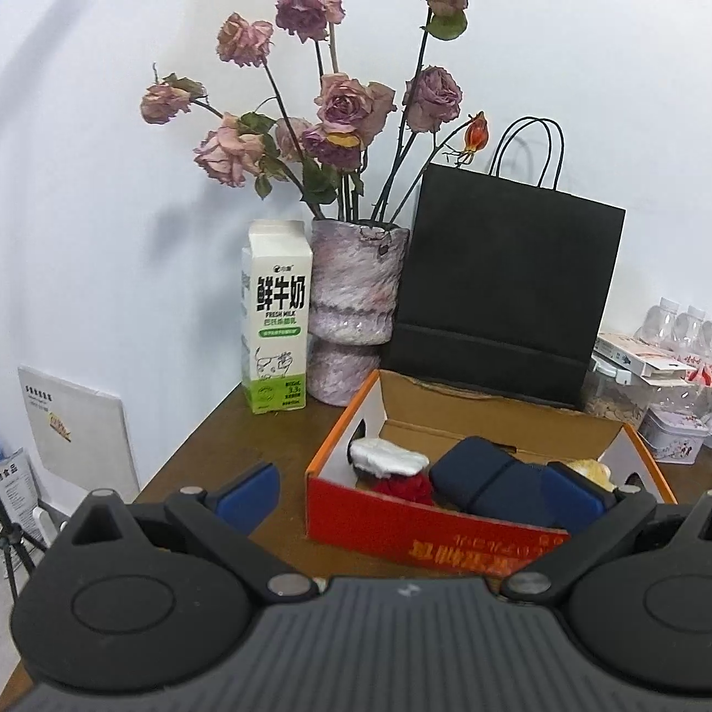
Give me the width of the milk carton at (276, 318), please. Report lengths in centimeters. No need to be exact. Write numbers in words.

eight centimetres

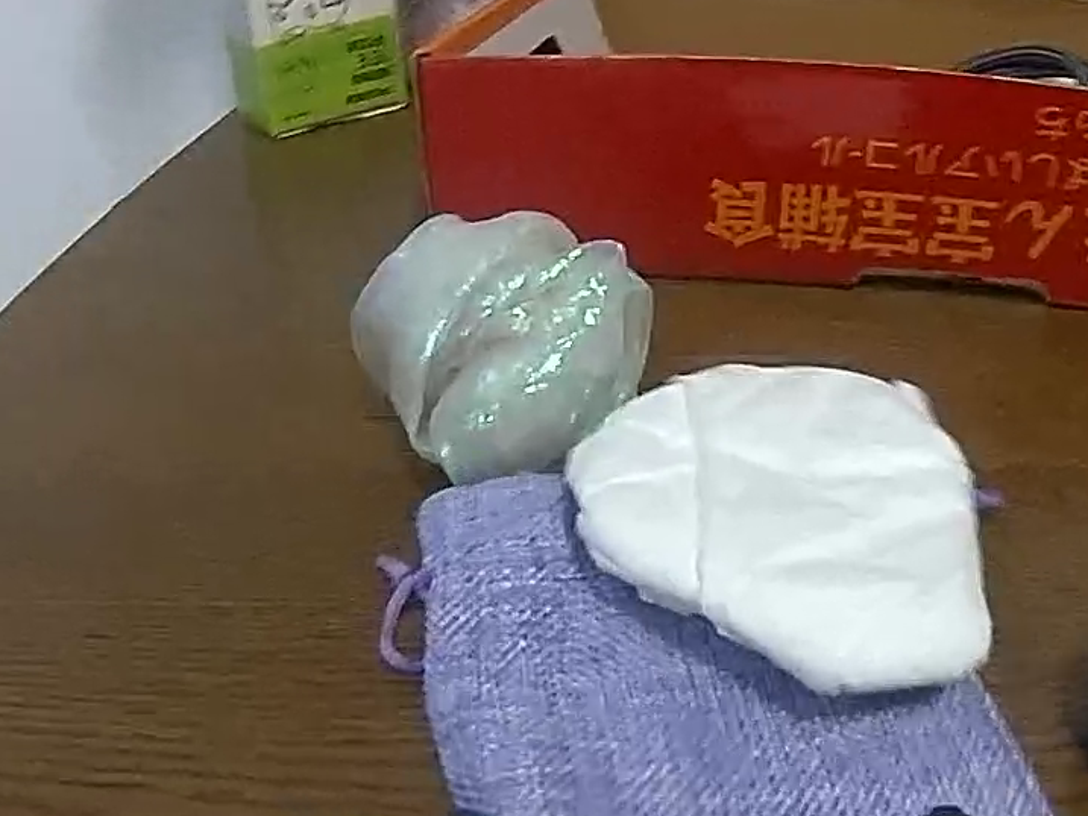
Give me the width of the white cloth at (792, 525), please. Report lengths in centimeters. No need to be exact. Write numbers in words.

seven centimetres

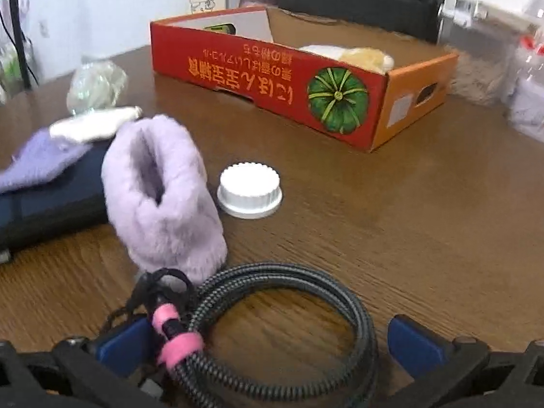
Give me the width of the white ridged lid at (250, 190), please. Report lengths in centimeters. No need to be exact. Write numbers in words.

four centimetres

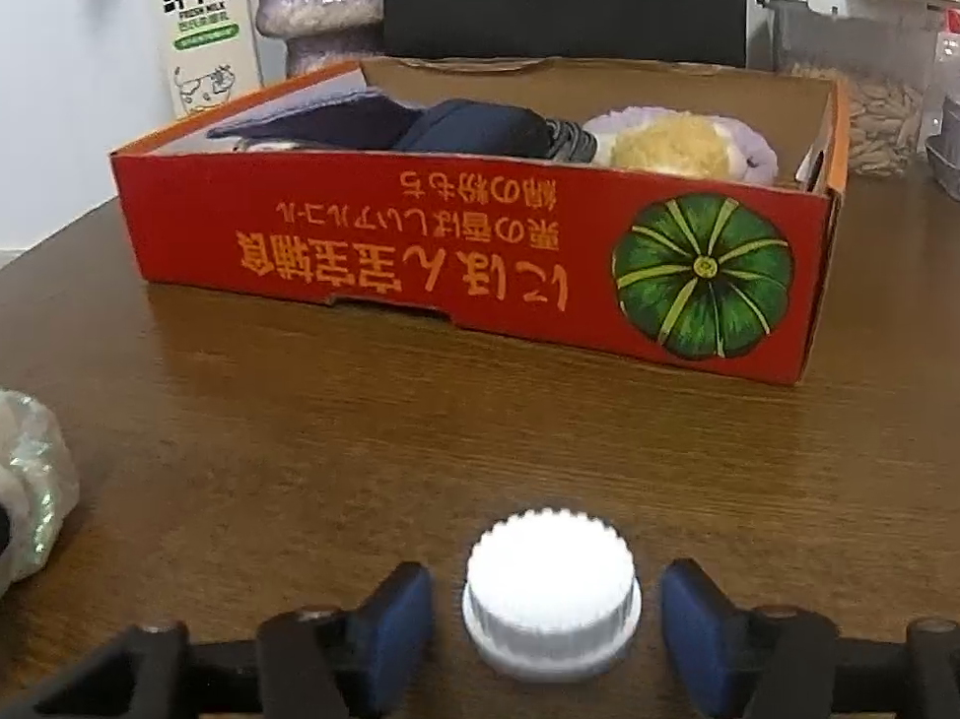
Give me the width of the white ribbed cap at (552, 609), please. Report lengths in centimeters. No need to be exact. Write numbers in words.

four centimetres

